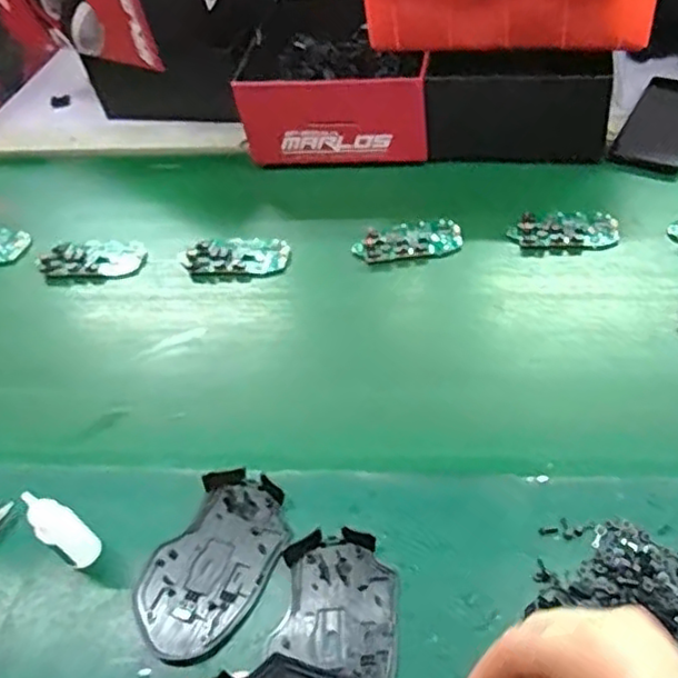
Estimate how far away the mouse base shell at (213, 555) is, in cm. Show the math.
Edge pixels: (270, 478), (155, 655)
Real size ≈ 13.2 cm
Size in the image = √((270 - 155)² + (655 - 478)²) = 211 px
Focal length ≈ 690 px
Depth = focal length · real size / size in the image = 690 · 13.2 / 211 = 43.2 cm
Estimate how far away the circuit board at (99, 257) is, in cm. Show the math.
Edge pixels: (38, 259), (147, 260)
Real size ≈ 10.2 cm
Size in the image = √((147 - 38)² + (260 - 259)²) = 109 px
Depth = focal length · real size / size in the image = 690 · 10.2 / 109 = 64.6 cm
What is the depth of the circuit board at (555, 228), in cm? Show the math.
Edge pixels: (506, 232), (619, 234)
Real size ≈ 10.4 cm
Size in the image = √((619 - 506)² + (234 - 232)²) = 113 px
Depth = focal length · real size / size in the image = 690 · 10.4 / 113 = 63.5 cm
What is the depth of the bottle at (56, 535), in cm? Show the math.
Edge pixels: (20, 495), (97, 558)
Real size ≈ 6.1 cm
Size in the image = √((97 - 20)² + (558 - 495)²) = 99 px
Depth = focal length · real size / size in the image = 690 · 6.1 / 99 = 42.5 cm
